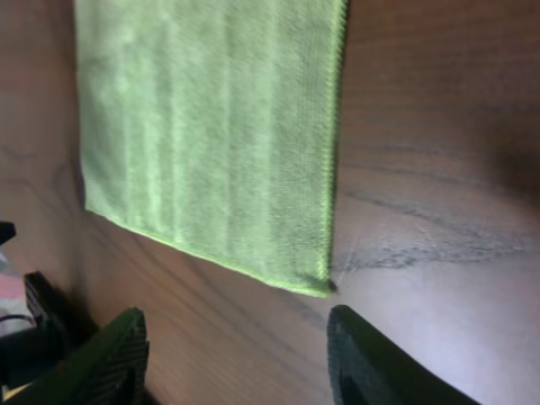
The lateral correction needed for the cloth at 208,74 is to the left.
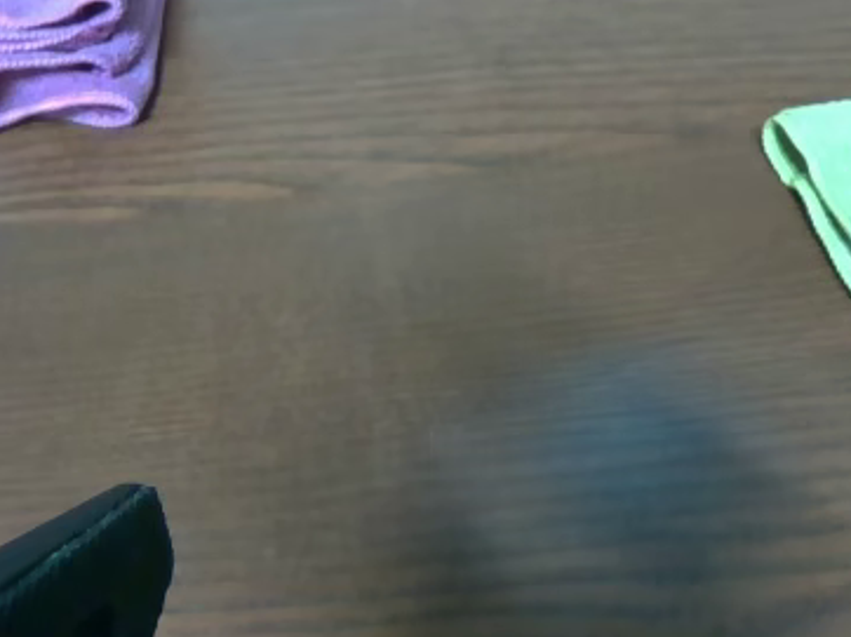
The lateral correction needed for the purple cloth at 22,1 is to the left.
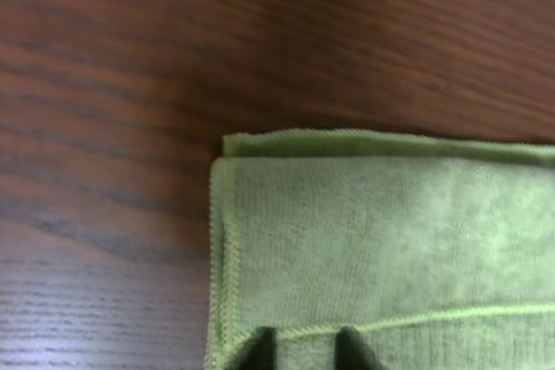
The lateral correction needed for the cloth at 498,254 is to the right.
